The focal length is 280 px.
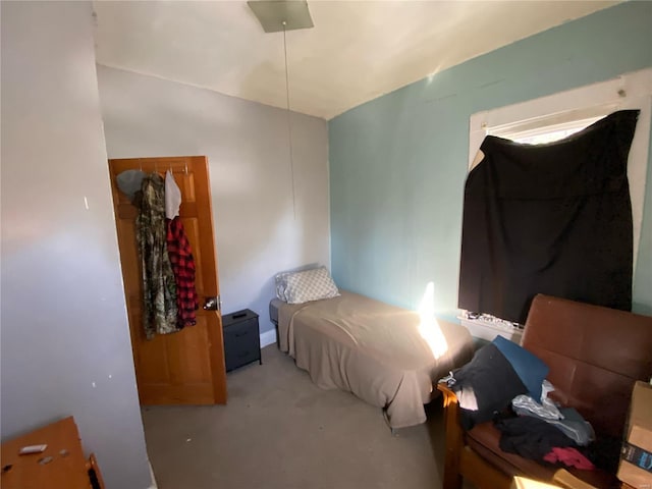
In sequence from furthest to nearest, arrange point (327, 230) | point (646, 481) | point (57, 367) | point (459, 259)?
point (327, 230) → point (459, 259) → point (57, 367) → point (646, 481)

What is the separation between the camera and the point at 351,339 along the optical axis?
2.18 m

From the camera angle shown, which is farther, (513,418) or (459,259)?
(459,259)

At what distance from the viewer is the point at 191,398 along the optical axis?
86.0 inches

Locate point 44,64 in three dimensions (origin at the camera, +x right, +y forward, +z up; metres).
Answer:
(-1.08, 1.06, 0.69)

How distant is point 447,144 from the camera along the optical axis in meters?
2.36

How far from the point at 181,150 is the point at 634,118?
315 centimetres

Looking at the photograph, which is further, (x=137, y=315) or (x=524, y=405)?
(x=137, y=315)

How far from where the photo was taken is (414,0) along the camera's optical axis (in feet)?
4.98

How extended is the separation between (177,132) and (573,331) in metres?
3.19

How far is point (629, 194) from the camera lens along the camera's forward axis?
1.58m

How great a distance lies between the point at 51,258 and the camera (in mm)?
1103

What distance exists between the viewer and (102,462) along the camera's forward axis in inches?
51.4

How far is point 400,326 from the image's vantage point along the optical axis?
93.4 inches

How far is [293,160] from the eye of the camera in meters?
3.19

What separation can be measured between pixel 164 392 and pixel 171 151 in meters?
2.00

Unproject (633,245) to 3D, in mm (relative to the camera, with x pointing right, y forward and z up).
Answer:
(1766, 1584, -3)

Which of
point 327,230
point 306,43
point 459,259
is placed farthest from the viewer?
point 327,230

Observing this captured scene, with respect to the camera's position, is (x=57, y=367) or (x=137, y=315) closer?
(x=57, y=367)

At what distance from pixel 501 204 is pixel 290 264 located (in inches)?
86.8

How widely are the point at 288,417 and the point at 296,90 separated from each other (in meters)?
2.81

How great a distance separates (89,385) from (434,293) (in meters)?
2.48

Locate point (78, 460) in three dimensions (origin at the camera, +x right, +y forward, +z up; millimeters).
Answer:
(-826, 920, -723)
